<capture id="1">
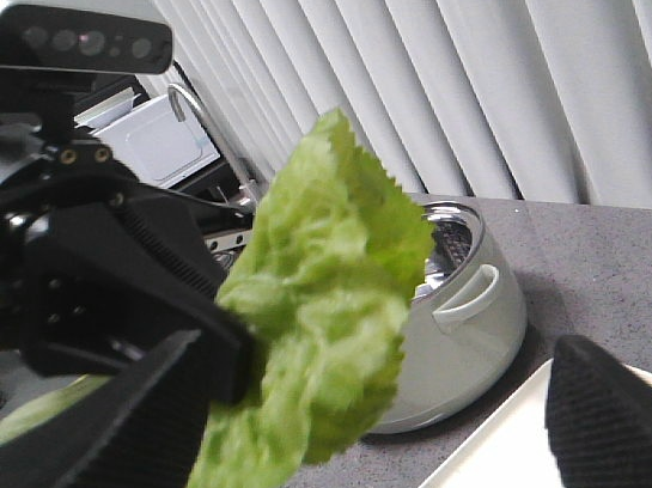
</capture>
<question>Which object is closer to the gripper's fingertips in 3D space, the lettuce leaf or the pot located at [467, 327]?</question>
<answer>The lettuce leaf.</answer>
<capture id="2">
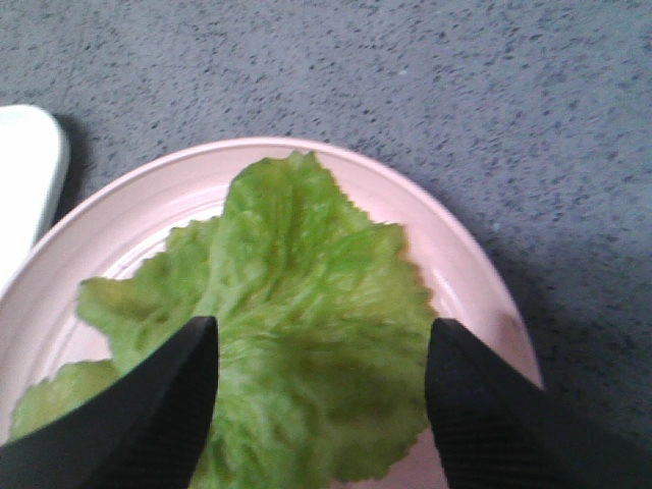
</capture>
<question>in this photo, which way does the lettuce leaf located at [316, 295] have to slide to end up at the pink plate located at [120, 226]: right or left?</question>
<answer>Left.</answer>
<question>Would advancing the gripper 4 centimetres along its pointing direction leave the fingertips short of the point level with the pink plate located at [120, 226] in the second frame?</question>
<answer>Yes.</answer>
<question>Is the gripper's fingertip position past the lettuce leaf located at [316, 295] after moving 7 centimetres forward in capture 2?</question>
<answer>Yes.</answer>
